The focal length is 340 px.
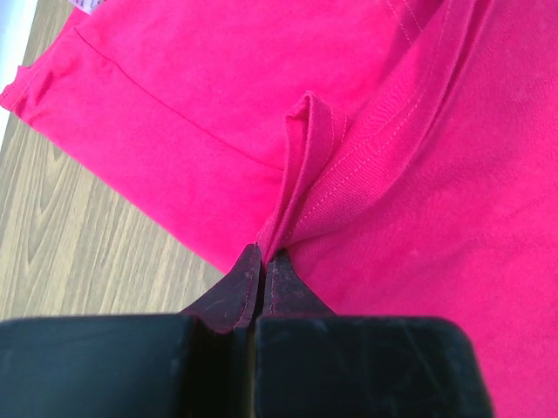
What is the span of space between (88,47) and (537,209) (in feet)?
0.99

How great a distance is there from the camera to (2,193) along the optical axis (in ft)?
0.96

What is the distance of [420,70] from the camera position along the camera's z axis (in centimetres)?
15.2

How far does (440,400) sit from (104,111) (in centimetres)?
27.4

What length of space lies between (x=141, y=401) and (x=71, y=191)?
0.940 ft

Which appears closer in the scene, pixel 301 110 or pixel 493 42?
pixel 301 110

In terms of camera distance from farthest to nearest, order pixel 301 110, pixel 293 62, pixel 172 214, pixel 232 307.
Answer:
pixel 172 214
pixel 293 62
pixel 301 110
pixel 232 307

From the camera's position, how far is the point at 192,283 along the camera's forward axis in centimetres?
23.6

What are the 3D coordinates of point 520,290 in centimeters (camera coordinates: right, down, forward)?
(12.2, 3.9, 17.2)

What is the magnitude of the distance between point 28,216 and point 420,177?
0.997 ft

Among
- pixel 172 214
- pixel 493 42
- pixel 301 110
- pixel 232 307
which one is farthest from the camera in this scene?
pixel 172 214

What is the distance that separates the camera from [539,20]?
0.16 metres

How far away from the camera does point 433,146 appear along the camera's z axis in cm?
17.0

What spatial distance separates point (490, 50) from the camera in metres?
0.16

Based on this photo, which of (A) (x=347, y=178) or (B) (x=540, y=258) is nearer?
(A) (x=347, y=178)

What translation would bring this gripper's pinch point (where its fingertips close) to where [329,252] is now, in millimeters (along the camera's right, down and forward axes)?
(30, 3, 24)

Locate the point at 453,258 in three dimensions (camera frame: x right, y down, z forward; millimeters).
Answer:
(90, 23, 177)

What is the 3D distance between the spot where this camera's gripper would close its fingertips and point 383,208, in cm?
6.4

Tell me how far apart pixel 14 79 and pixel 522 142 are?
0.35m

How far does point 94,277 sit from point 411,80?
0.26m

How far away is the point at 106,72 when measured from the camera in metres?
0.24

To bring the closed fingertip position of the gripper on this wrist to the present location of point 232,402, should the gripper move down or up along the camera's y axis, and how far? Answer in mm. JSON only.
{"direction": "down", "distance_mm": 18}

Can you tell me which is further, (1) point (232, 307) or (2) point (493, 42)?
(2) point (493, 42)

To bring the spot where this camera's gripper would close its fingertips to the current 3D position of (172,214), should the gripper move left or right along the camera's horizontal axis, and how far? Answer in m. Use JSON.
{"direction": "left", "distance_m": 0.069}

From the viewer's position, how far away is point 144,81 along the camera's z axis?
235mm

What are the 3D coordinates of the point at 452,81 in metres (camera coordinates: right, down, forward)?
(0.082, -0.064, 0.163)

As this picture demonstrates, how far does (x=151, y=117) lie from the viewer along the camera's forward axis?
0.768 feet
